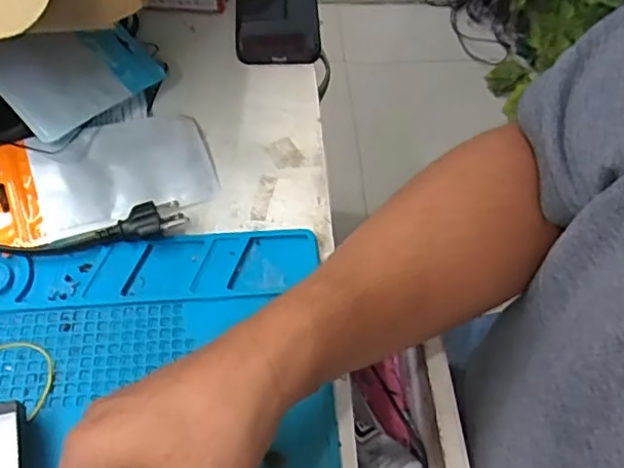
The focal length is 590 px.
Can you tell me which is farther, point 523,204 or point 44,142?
point 44,142

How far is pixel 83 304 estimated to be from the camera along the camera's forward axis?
0.392 metres

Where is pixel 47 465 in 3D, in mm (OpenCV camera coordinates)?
(-153, 134, 338)

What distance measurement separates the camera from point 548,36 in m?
1.440

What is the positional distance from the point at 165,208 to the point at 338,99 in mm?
1129

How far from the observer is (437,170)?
0.359 m

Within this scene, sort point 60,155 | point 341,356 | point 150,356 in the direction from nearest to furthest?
point 341,356, point 150,356, point 60,155

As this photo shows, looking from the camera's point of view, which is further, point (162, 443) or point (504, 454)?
point (504, 454)

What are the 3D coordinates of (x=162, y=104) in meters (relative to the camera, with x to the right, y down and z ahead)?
(-0.123, -0.107, 0.485)

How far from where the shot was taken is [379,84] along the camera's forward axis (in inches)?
60.12

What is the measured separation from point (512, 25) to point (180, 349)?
4.702 feet

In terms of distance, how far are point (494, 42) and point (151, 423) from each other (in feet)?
4.939

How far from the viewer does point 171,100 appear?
487 mm

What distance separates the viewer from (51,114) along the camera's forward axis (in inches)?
17.23

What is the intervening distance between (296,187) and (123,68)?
17.0 cm

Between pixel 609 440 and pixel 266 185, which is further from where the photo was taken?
pixel 266 185

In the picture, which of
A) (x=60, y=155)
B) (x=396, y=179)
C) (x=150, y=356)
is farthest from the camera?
(x=396, y=179)

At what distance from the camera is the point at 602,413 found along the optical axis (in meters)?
0.283

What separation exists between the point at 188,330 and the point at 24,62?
0.242m

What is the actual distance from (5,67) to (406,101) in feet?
3.929

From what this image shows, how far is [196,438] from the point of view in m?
0.254

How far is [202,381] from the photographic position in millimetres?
266

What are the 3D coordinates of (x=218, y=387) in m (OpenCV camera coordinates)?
(-0.042, 0.069, 0.264)
